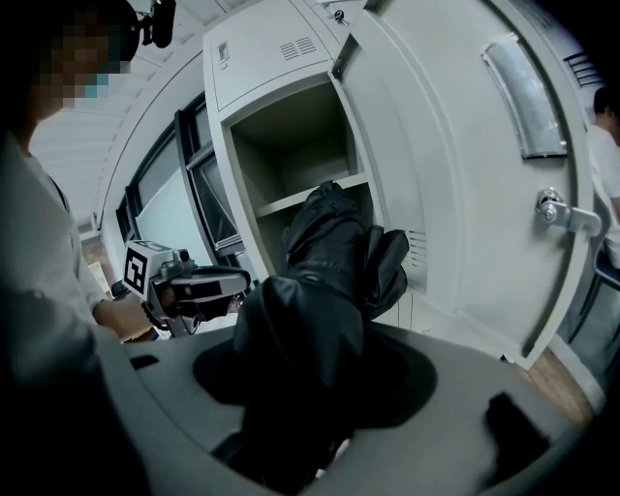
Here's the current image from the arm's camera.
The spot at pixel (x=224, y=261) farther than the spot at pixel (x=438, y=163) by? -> 45.8 in
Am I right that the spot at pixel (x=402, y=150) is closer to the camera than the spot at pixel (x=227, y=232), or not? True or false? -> true
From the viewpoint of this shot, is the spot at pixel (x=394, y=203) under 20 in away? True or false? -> true
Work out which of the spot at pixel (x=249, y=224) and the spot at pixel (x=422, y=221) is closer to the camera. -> the spot at pixel (x=422, y=221)
